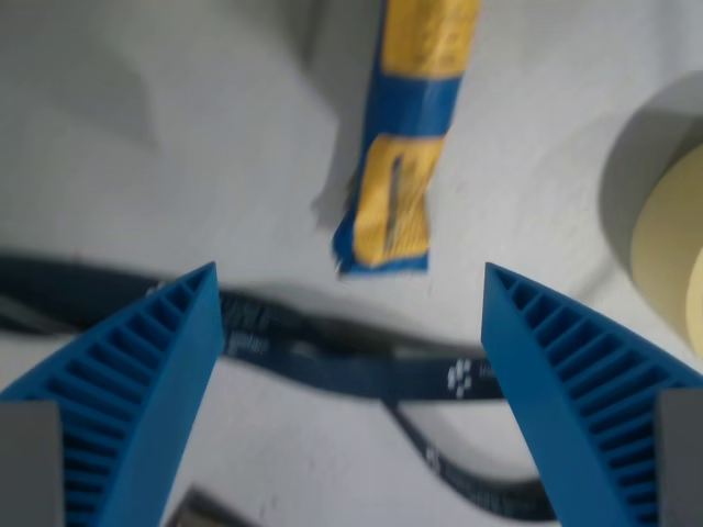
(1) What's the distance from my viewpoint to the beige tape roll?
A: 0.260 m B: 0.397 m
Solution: A
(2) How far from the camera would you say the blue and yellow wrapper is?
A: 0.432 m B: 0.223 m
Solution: B
